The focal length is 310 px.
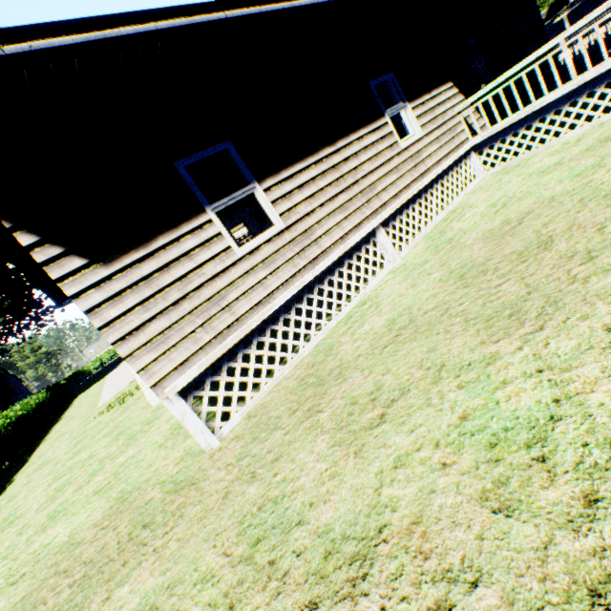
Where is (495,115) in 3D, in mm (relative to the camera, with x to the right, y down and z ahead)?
(4997, -4997, 8016)

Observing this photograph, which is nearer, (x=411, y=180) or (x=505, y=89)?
(x=411, y=180)

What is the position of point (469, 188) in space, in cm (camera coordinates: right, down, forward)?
(463, -330, 863)

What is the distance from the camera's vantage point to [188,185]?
4.46 m

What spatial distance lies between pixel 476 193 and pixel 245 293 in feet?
22.2

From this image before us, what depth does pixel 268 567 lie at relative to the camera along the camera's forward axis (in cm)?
221

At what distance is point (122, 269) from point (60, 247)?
67 centimetres

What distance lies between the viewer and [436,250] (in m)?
5.92

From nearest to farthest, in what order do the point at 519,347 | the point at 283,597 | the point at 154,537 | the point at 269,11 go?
the point at 283,597 → the point at 519,347 → the point at 154,537 → the point at 269,11

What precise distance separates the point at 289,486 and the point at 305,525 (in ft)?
1.54

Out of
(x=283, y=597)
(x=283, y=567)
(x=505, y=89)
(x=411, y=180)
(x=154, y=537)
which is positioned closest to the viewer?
(x=283, y=597)

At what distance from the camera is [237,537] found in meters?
2.62

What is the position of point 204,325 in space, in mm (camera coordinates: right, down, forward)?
(-1439, 280, 4363)

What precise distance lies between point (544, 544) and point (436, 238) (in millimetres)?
5992

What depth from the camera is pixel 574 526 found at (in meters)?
1.46

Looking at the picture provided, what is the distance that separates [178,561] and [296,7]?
681 centimetres

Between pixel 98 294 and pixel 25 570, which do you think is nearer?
pixel 98 294

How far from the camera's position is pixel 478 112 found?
9.29 meters

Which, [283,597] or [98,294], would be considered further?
[98,294]

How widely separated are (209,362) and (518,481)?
3.56 meters

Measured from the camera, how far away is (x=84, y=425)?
12531mm

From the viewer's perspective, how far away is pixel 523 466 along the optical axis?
181 centimetres

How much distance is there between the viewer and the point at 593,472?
159 centimetres
